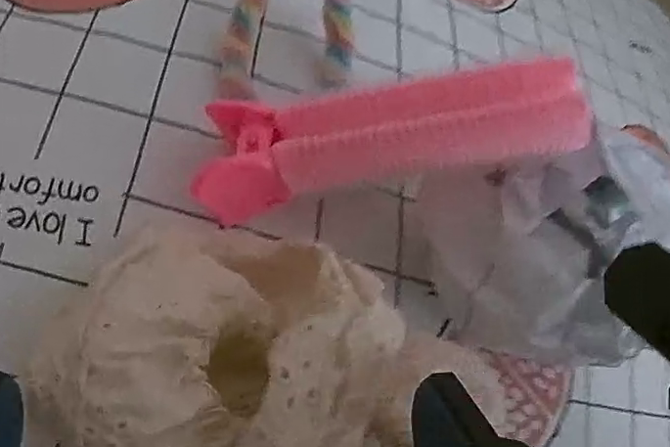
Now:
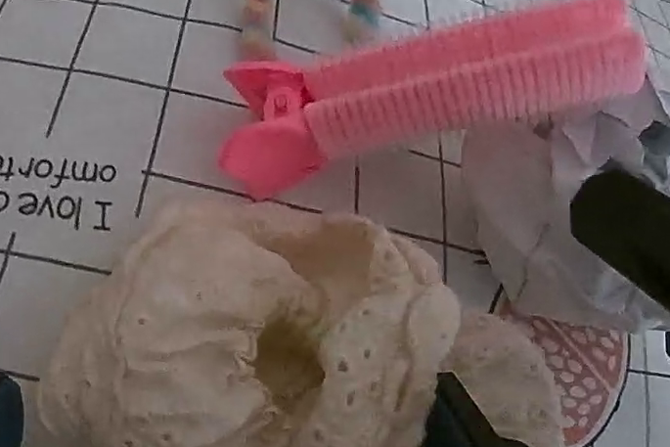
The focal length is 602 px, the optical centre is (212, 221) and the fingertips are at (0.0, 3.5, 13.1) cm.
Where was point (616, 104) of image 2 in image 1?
[564, 158]
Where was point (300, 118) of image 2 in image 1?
[269, 155]
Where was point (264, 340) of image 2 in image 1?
[219, 349]
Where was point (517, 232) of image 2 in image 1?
[464, 269]
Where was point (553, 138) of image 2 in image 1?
[504, 186]
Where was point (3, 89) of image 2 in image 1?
out of view
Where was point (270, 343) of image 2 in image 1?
[228, 353]
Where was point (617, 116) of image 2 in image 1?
[565, 169]
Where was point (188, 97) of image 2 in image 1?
[168, 126]
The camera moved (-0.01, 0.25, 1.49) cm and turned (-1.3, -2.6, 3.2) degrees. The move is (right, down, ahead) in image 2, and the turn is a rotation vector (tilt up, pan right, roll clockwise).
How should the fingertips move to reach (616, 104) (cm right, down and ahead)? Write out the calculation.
Same point in image 1: (564, 158)
Lens distortion: too large to triangulate
Depth by eye ≈ 11.9 cm
Right of the camera ≈ 9.7 cm
Down from the camera ≈ -2.8 cm
Offset = (right, down, depth) − fingertips = (9.7, -2.8, 11.9) − (0.0, 3.5, 13.1) = (9.7, -6.3, -1.2) cm
Would the fingertips close on that exact spot? no
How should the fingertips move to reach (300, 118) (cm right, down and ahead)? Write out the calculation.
Same point in image 1: (269, 155)
Lens distortion: small
Corrected for the turn = (269, 155) rotated by (1.3, 2.6, -3.2) degrees = (293, 137)
Disparity in y = 137 − 118 = 19 px
Pixels from centre = 137 − 221 = -84 px
Depth = (focal length × move down − pixels from centre × move ahead) / disparity = (602 × 0.25 − (-84) × 1.49) / 19 = (150.5 − (-125.16)) / 19 = 275.66 / 19 = 14.5 cm
Right of the camera = (x − centre x) × depth / focal length = (300 − 212) × 14.5 / 602 = 2.1 cm
Down from the camera = (y − centre y) × depth / focal length = (118 − 221) × 14.5 / 602 = -2.5 cm
Offset = (right, down, depth) − fingertips = (2.1, -2.5, 14.5) − (0.0, 3.5, 13.1) = (2.1, -6.0, 1.4) cm
Would the fingertips close on that exact spot? no
